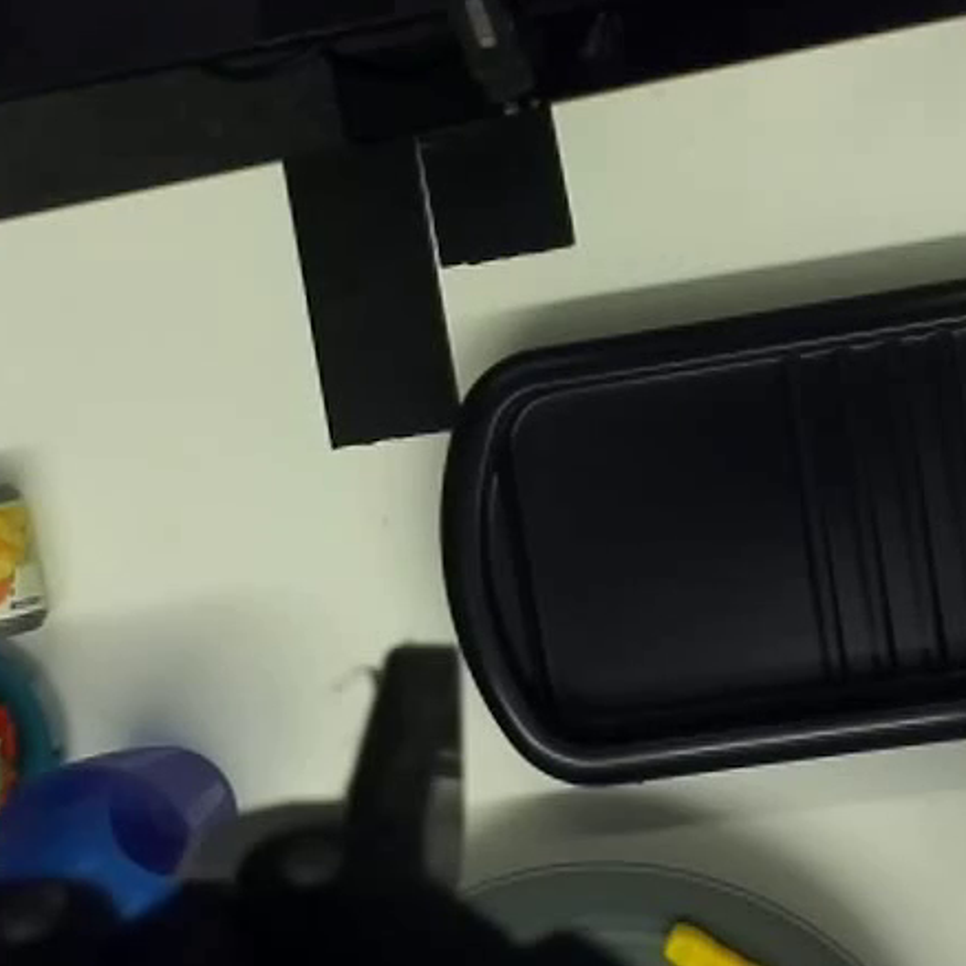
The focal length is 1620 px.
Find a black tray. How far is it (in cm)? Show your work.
Pixel: (830, 519)
Opposite edges: (796, 310), (859, 749)
Apparent size = sqrt((859 - 796)^2 + (749 - 310)^2) = 443 px
Actual size: about 15.4 cm
Distance = focal length * actual size / apparent size = 1620 * 15.4 / 443 = 56.3 cm
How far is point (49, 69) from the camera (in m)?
0.590
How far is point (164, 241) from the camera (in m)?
0.603
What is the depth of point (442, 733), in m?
0.139
